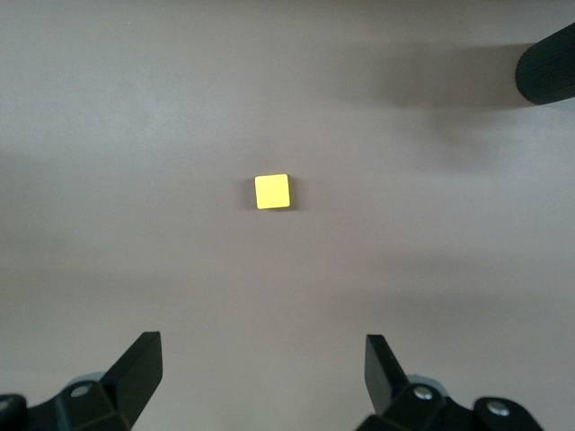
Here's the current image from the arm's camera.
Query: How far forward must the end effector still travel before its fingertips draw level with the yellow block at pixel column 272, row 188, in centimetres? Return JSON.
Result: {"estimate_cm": 37.2}
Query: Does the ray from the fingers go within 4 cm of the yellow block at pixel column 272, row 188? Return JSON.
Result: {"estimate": false}
